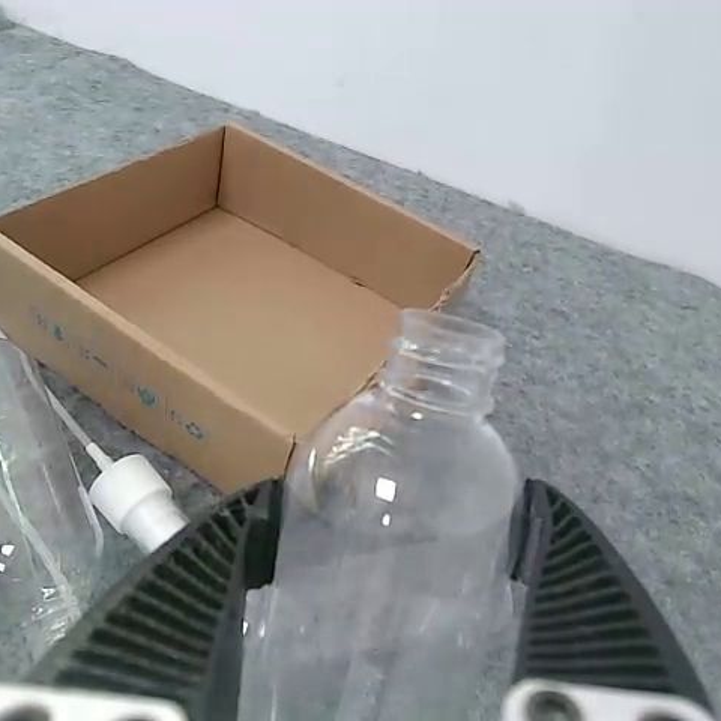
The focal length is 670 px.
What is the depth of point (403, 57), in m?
0.44
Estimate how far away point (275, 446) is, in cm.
22.4
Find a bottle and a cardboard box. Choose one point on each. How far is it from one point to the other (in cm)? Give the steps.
Bottle: at (388, 601), depth: about 12.2 cm
Cardboard box: at (217, 286), depth: about 34.4 cm
Gap in the image plane: about 11.5 cm
Depth gap = 34.4 - 12.2 = 22.2 cm
Straight-line distance = sqrt(gap in the image plane^2 + depth gap^2) = sqrt(11.5^2 + 22.2^2) = 25.0 cm
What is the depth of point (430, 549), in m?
0.12
